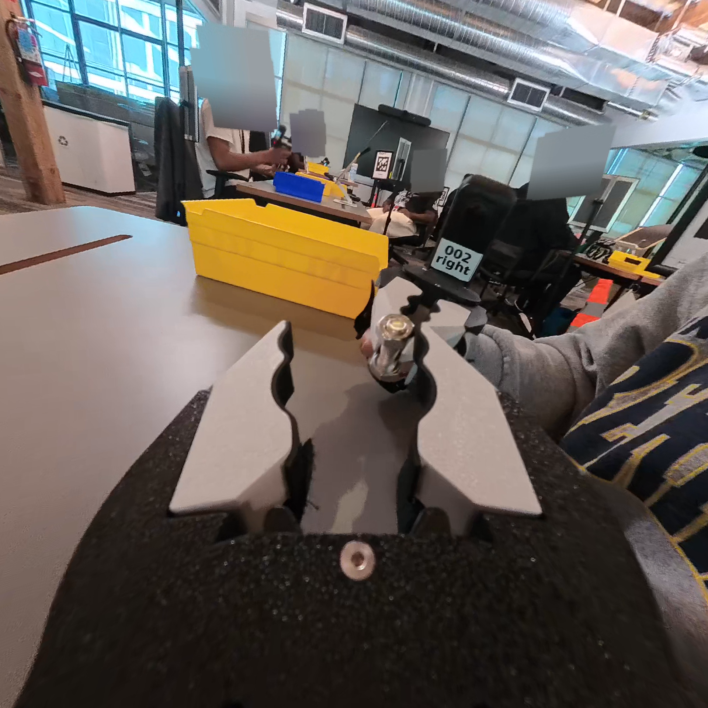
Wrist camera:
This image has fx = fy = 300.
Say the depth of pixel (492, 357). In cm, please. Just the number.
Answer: 33.9
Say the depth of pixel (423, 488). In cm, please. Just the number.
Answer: 7.3
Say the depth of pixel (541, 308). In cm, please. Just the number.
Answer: 249.0
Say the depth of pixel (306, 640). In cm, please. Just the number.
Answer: 4.1
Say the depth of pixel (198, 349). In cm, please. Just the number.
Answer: 30.7
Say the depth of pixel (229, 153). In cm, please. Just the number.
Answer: 171.8
